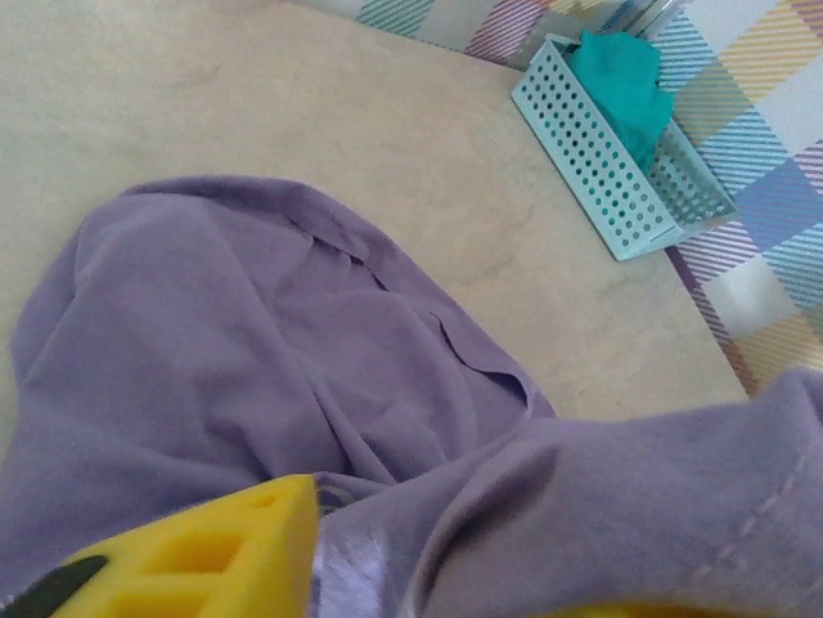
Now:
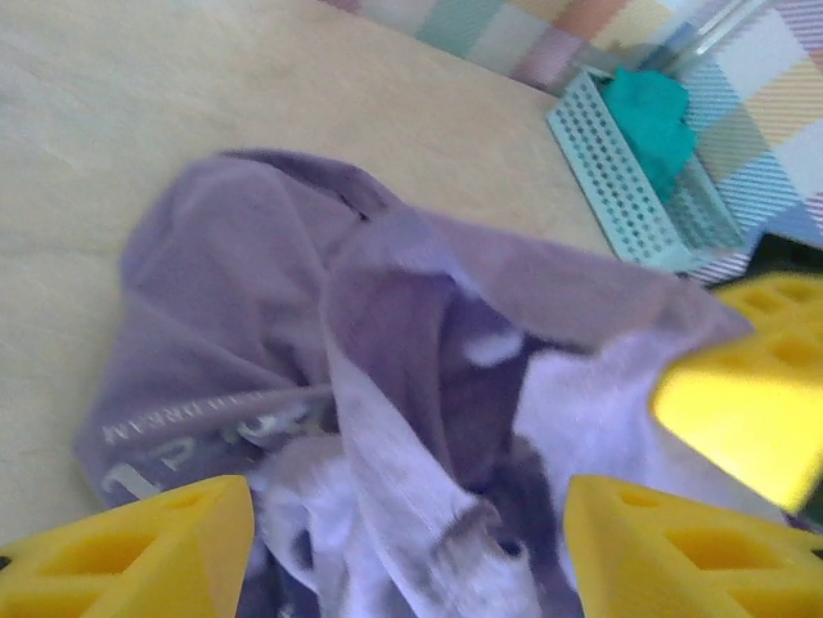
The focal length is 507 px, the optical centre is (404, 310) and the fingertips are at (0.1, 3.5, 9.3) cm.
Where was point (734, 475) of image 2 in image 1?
out of view
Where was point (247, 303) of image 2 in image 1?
[178, 381]
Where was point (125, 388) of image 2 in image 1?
[18, 538]
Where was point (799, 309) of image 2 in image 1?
out of view
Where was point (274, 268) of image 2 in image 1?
[209, 329]
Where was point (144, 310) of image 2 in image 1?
[41, 417]
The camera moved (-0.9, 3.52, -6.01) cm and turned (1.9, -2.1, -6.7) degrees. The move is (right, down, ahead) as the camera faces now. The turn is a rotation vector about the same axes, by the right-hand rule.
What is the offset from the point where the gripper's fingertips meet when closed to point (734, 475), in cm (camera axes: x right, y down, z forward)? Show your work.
In image 1: out of view, so can't triangulate
Depth ≈ 11.3 cm
Right of the camera = (x - centre x) * depth / focal length = (734 - 404) * 11.3 / 507 = 7.4 cm
Down from the camera = (y - centre y) * depth / focal length = (475 - 310) * 11.3 / 507 = 3.7 cm
From the fingertips = (right, down, depth) - fingertips = (7.4, 3.7, 11.3) - (0.1, 3.5, 9.3) = (7.3, 0.2, 2.0) cm
Between the fingers? no
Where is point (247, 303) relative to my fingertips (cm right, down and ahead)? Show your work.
In image 1: (178, 381)
Lens distortion: small
With the camera's turn undone = (178, 381) rotated by (-1.9, 2.1, 6.7) degrees = (191, 371)
Parallax in y = 371 - 303 = 68 px
Pixels from centre = 371 - 310 = 61 px
Depth = (focal length * move down - pixels from centre * move ahead) / parallax = (507 * 3.52 - 61 * (-6.01)) / 68 = (1784.64 - (-366.61)) / 68 = 2151.25 / 68 = 31.6 cm
Right of the camera = (x - centre x) * depth / focal length = (247 - 404) * 31.6 / 507 = -9.8 cm
Down from the camera = (y - centre y) * depth / focal length = (303 - 310) * 31.6 / 507 = -0.4 cm
From the fingertips = (right, down, depth) - fingertips = (-9.8, -0.4, 31.6) - (0.1, 3.5, 9.3) = (-9.9, -3.9, 22.3) cm
Between the fingers? no
